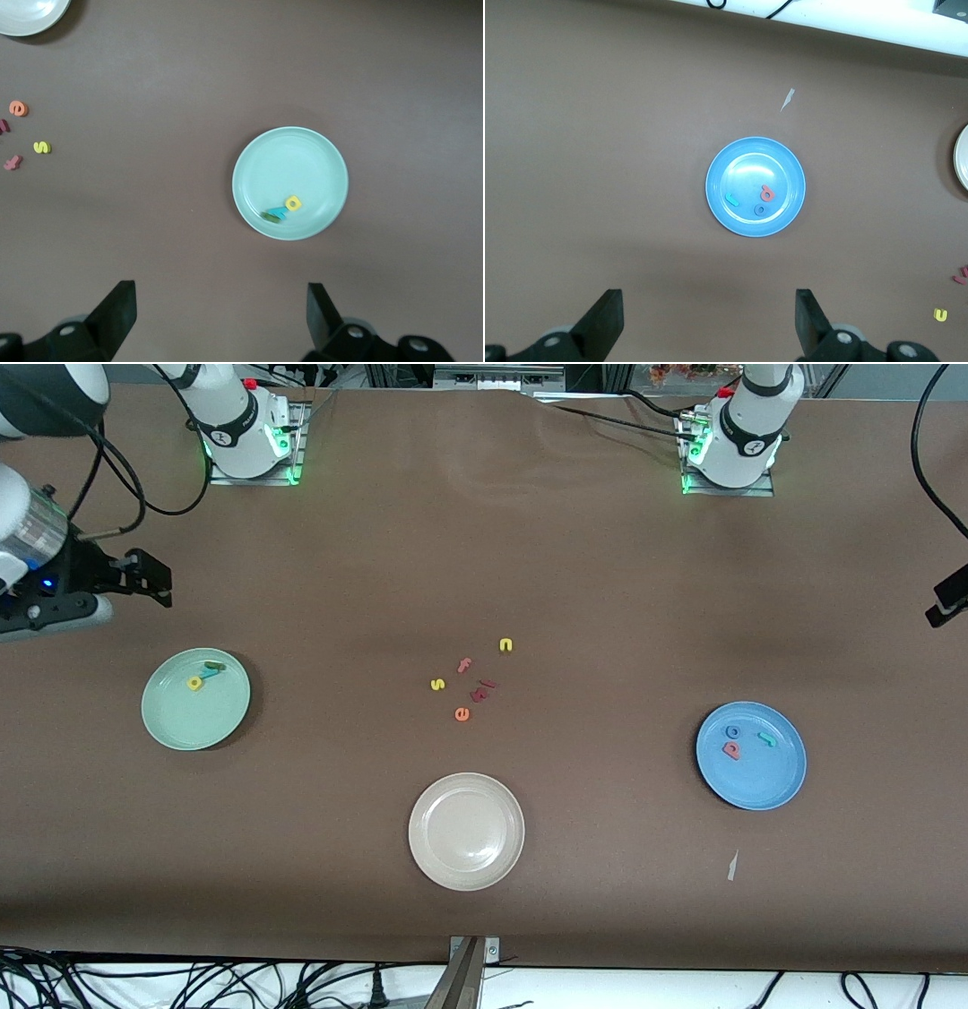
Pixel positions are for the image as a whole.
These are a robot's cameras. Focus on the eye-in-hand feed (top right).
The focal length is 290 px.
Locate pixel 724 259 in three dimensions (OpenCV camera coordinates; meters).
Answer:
(-0.010, 0.154, 0.595)

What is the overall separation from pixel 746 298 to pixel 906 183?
41.6 cm

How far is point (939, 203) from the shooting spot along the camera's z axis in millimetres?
624

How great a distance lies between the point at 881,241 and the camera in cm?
61.6

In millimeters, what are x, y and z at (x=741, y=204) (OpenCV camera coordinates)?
(25, 41, 593)

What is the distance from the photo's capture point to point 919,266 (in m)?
0.621

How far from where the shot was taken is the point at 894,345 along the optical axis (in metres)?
0.099

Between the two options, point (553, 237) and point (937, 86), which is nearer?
point (553, 237)

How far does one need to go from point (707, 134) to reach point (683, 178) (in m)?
0.102

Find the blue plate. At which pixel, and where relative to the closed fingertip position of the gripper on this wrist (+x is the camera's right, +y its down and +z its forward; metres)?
(745, 162), offset (0.043, -0.106, 0.428)

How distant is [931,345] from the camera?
24.49 inches

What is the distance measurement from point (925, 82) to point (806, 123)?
0.912ft

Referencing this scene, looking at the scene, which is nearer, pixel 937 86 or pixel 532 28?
pixel 532 28

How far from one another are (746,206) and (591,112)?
361mm

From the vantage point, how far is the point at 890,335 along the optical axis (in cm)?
61.6

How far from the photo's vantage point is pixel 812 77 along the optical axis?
607mm

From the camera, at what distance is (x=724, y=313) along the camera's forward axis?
59.5cm
